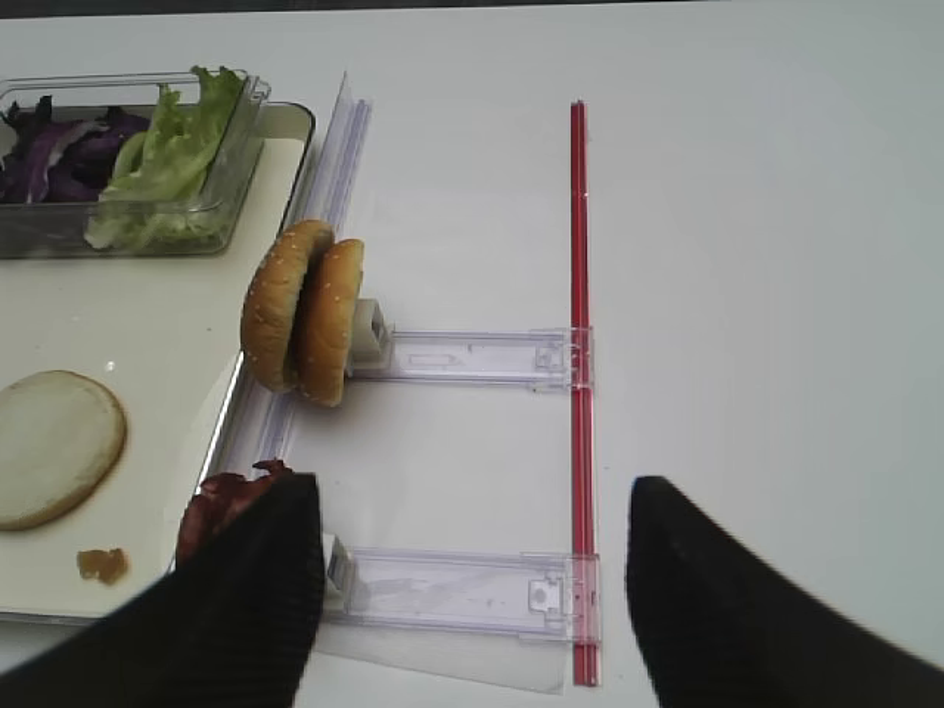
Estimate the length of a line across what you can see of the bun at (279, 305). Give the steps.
Physical size ≈ 8.1 cm
Edges: (260, 383), (301, 221)
Size in the image = √((301 - 260)² + (383 - 221)²) = 167 px
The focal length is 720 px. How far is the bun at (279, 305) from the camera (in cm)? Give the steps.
Distance = focal length × physical size / size in the image = 720 × 8.1 / 167 = 34.9 cm
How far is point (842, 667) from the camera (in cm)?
6.7
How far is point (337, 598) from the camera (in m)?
0.32
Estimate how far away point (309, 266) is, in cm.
34.9
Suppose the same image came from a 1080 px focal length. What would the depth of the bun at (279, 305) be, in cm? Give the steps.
Distance = focal length × physical size / size in the image = 1080 × 8.1 / 167 = 52.4 cm
